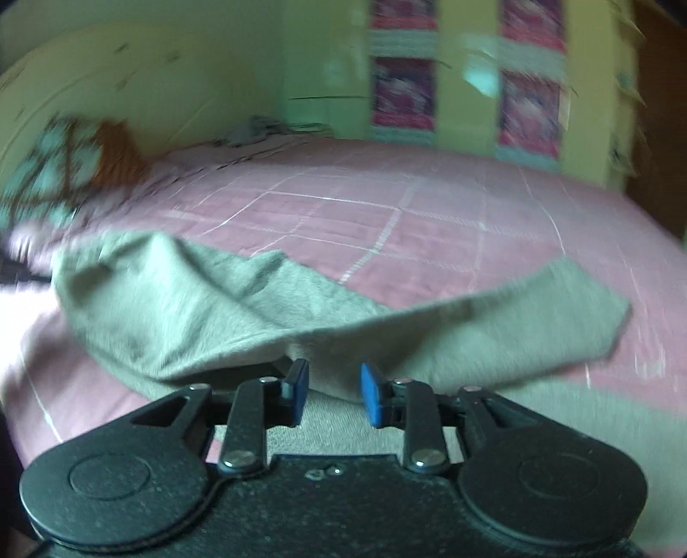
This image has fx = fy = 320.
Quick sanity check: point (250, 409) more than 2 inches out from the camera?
Yep.

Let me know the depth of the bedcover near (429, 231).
51.5 centimeters.

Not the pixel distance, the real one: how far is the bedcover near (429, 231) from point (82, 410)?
54.6 centimeters.

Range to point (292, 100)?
184.7 centimeters.

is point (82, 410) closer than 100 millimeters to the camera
Nope.

